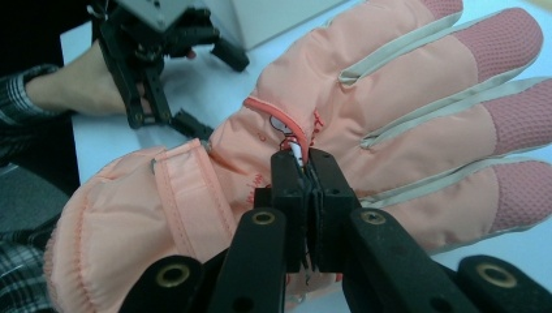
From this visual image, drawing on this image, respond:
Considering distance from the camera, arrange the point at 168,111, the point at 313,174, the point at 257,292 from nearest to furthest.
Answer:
1. the point at 257,292
2. the point at 313,174
3. the point at 168,111

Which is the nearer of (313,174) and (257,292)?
(257,292)

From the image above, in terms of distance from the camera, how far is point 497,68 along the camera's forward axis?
0.361ft

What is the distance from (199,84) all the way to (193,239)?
253mm

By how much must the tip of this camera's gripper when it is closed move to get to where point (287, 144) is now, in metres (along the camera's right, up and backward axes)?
(-0.004, 0.014, -0.003)

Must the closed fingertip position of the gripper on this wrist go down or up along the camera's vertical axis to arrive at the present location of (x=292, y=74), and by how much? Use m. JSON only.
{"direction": "up", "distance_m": 0.044}

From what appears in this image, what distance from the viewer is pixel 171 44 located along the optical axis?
0.864ft

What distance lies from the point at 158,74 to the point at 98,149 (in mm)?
114

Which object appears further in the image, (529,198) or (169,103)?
(169,103)

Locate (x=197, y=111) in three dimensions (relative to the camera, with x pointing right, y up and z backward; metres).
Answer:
(-0.083, 0.049, -0.304)

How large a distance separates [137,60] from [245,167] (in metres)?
0.179

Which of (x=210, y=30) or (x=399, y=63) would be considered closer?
(x=399, y=63)

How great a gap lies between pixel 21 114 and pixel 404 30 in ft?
1.239

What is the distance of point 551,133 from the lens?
0.101m

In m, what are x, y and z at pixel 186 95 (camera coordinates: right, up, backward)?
(-0.099, 0.069, -0.316)

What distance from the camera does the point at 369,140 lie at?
126 mm

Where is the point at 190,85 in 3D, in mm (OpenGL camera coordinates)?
(-96, 82, -323)

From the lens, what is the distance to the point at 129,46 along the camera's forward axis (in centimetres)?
23.5

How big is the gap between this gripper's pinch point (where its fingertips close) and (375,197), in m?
0.035

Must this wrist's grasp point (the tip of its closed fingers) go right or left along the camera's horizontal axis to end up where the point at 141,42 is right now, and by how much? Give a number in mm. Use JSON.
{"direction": "left", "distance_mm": 118}

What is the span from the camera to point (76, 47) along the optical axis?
1.311 feet

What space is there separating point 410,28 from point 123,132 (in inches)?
11.37

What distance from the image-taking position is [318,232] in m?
0.080

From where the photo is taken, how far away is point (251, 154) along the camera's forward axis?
12.3 cm

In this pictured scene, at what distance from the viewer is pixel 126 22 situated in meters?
0.218

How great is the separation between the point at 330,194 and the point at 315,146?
0.057 meters

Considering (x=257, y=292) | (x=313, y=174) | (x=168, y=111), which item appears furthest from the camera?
(x=168, y=111)
